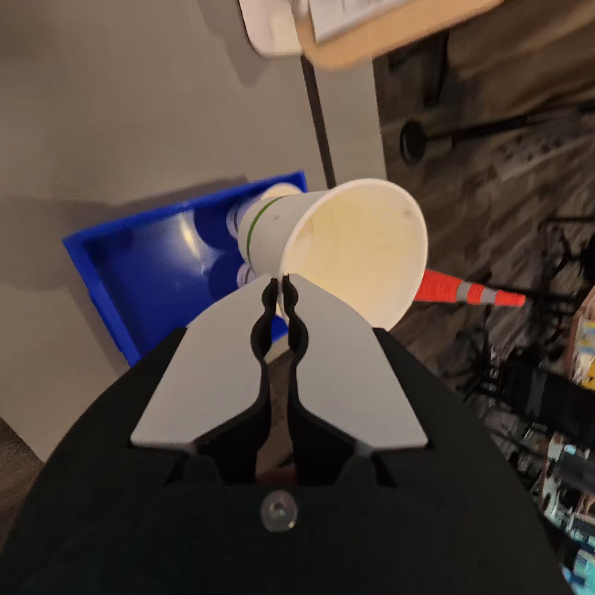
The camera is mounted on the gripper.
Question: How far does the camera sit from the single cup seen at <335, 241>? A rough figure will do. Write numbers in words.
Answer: Nineteen centimetres

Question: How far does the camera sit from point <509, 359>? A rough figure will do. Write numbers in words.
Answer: Two hundred fifty-one centimetres

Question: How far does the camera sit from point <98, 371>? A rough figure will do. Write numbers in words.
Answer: Thirty-nine centimetres

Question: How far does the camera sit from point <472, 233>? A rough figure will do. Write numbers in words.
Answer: Two hundred sixty-one centimetres

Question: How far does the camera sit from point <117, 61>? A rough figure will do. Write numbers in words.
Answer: Thirty-four centimetres

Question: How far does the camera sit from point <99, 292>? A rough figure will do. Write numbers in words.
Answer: Thirty-three centimetres

